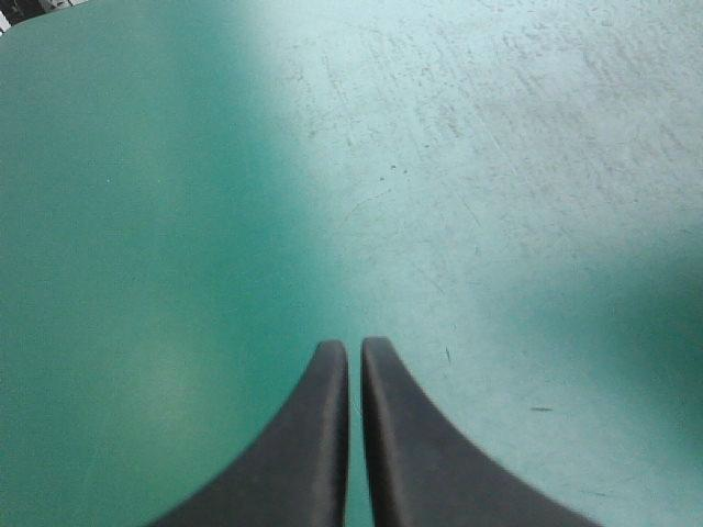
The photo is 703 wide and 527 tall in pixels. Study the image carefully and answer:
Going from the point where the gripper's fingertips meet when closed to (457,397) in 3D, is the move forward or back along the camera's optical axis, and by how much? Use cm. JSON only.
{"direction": "forward", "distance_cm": 15.1}

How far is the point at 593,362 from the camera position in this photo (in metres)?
0.270

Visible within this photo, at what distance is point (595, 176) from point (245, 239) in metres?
0.230

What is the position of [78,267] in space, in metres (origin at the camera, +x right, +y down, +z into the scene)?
(-0.186, 0.022, 0.380)

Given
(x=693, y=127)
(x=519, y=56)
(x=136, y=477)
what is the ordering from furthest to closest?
(x=519, y=56) > (x=693, y=127) > (x=136, y=477)

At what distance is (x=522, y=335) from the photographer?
28.6 cm

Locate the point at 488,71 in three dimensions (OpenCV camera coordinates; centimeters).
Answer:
(11.2, -13.1, 43.5)

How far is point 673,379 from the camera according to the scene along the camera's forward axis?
10.16 inches

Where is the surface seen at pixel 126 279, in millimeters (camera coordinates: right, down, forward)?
(-147, 29, 364)

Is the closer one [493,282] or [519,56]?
[493,282]

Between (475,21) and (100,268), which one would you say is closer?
(100,268)

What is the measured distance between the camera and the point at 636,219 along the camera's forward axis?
31.9cm

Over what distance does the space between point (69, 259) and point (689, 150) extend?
41.8 centimetres

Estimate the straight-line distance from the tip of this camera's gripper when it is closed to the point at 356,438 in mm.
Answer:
163

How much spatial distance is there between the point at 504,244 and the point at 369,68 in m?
0.221

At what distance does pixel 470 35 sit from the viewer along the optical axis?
0.473 metres

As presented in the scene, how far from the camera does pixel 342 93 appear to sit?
0.453 meters

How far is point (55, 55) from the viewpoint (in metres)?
0.592

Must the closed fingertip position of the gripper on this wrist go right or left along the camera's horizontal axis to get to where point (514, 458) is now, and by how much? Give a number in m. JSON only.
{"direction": "right", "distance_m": 0.074}

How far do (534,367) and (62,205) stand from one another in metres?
0.362

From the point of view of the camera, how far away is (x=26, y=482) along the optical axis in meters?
0.287

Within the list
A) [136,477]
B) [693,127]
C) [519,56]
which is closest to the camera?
[136,477]

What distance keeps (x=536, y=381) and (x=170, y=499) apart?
188 mm

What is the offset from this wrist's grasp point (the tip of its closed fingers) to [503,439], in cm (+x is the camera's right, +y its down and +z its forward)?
(7.1, 6.3, 13.4)

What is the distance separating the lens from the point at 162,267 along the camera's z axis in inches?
14.39

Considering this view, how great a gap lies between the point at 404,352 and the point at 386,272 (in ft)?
0.180

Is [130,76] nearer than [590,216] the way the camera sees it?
No
